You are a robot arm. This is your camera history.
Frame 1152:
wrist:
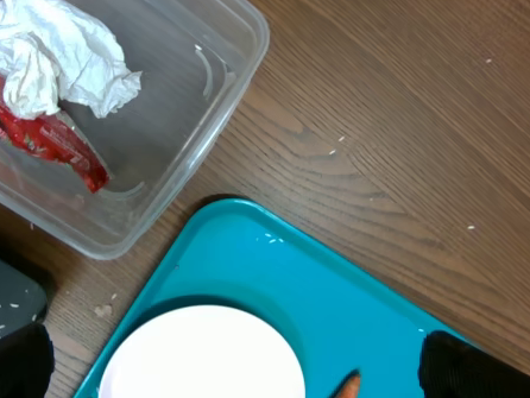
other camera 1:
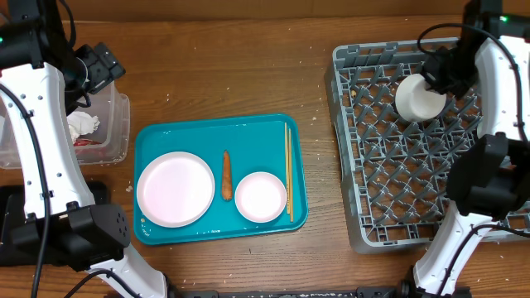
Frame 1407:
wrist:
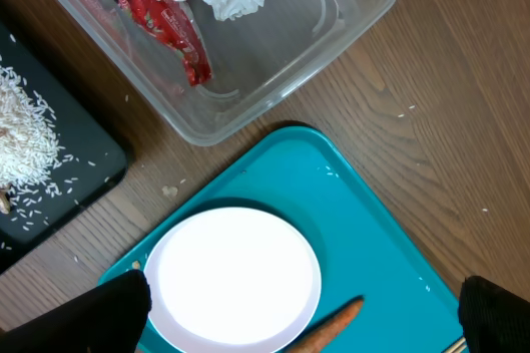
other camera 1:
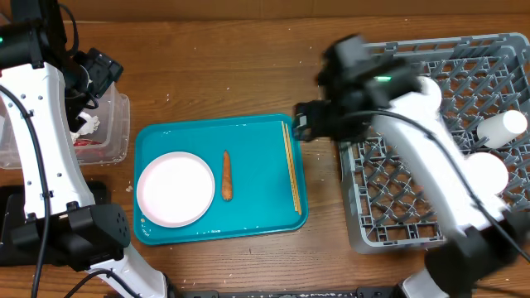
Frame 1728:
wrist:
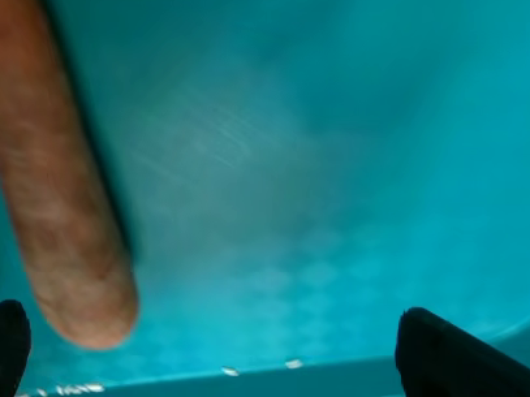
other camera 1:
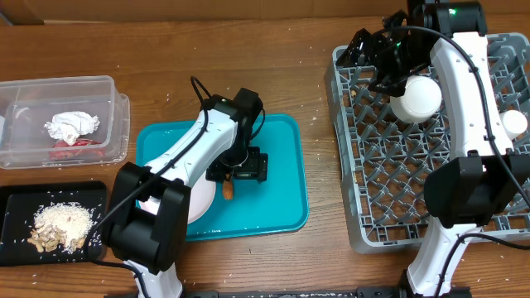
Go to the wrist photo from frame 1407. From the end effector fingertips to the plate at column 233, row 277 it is 0.285 meters.
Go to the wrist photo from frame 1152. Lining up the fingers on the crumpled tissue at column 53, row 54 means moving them 0.134 meters to the left and 0.051 meters up.
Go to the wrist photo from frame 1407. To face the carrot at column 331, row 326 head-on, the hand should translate 0.030 meters to the right and 0.257 meters down.
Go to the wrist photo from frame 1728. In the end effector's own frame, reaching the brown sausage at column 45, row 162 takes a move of 0.038 meters to the left, 0.033 meters up and 0.017 meters forward.
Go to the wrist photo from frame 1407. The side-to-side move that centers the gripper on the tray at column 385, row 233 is 0.092 meters to the right.
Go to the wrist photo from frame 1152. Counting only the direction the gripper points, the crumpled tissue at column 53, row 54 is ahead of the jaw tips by 0.229 meters.
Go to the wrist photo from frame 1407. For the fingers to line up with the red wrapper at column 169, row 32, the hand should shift 0.110 meters to the left.
